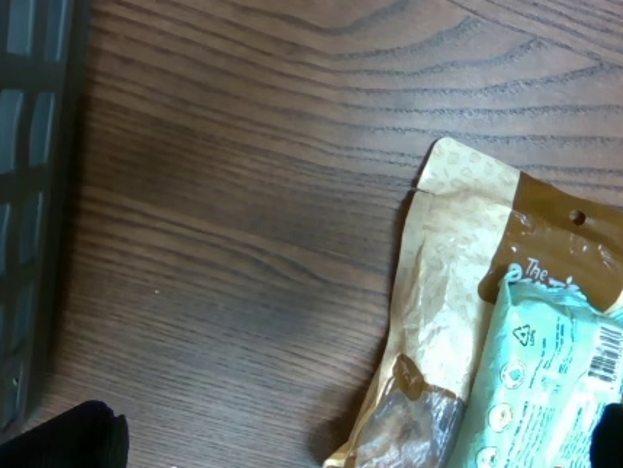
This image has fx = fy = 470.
Q1. If the teal packet at (562, 348) were moved to the opposite side of the gripper, would it then be to the left of the gripper from the camera's view?
A: yes B: no
A1. A

Q2. Would the teal packet at (562, 348) be cut away before the middle if you cropped the photo bit by bit from its left side?
A: yes B: no
A2. B

